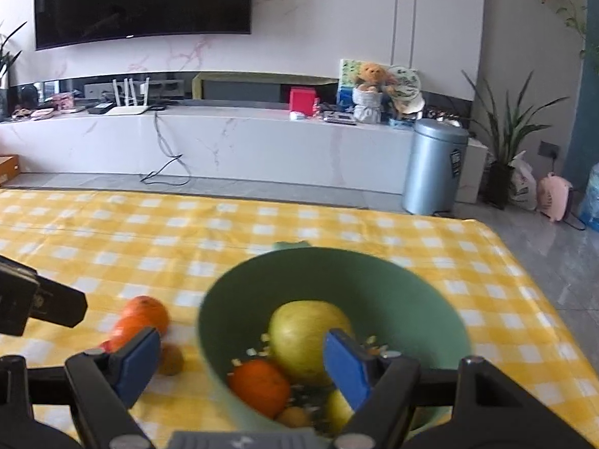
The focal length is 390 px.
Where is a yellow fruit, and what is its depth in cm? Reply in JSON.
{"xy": [298, 327], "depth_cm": 25.8}
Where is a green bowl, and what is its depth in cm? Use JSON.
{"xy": [386, 302], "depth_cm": 32.6}
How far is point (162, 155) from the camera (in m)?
1.818
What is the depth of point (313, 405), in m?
0.274
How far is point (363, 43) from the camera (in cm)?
165.8
